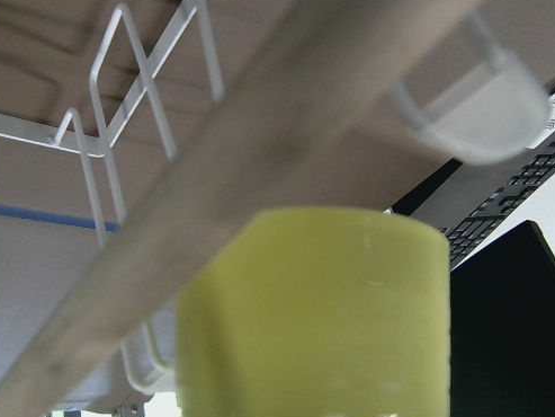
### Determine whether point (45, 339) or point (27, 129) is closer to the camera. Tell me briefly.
From the camera's viewpoint, the closer of point (45, 339) and point (27, 129) is point (45, 339).

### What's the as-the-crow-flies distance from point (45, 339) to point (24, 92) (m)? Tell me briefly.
The actual distance between point (45, 339) and point (24, 92) is close to 0.197 metres.

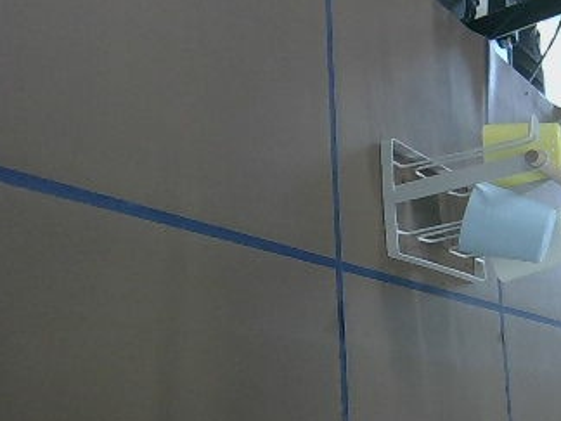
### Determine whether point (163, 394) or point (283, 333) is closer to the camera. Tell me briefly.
From the camera's viewpoint, the closer of point (163, 394) and point (283, 333) is point (163, 394).

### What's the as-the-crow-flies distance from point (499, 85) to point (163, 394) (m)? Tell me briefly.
The actual distance between point (499, 85) and point (163, 394) is close to 0.855 metres.

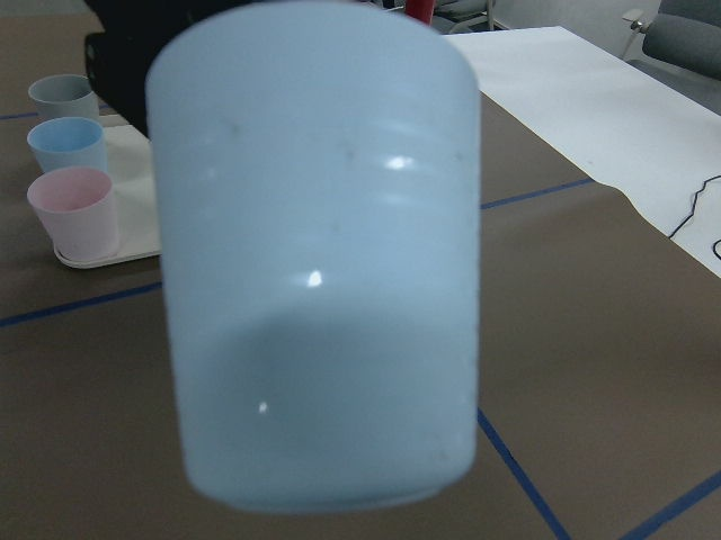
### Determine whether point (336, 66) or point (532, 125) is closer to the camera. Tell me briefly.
From the camera's viewpoint, the closer of point (336, 66) and point (532, 125) is point (336, 66).

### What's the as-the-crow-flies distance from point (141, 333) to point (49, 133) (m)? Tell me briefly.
The actual distance between point (141, 333) and point (49, 133) is close to 0.275 metres.

